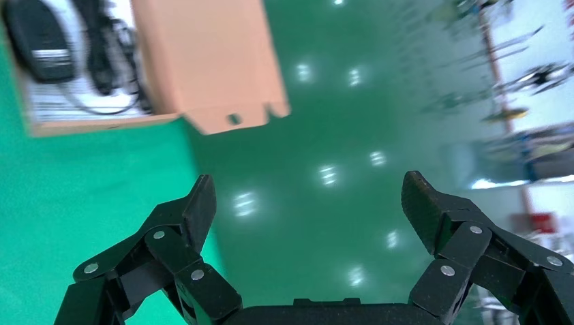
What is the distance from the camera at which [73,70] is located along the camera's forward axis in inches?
15.96

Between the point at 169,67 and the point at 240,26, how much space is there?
0.543ft

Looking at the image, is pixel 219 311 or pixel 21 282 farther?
pixel 21 282

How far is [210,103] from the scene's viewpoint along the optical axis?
49.8 centimetres

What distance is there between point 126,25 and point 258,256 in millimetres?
466

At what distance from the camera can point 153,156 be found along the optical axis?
47.5 centimetres

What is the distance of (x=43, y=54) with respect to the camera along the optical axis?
1.250ft

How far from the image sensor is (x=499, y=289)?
9.7 cm

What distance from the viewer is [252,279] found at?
578 mm

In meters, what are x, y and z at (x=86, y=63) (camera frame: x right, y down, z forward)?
(-0.281, -0.139, 0.417)

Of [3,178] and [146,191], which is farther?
[146,191]

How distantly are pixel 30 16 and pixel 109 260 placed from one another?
1.449 feet

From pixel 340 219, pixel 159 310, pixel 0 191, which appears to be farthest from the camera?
pixel 340 219

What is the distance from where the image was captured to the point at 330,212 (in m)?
0.796

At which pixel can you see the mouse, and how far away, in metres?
(39, 37), 0.379 metres

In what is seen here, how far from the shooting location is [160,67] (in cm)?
46.6

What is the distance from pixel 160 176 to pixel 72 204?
12.3 centimetres

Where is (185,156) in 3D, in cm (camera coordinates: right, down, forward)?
(-17.5, -1.0, 51.5)
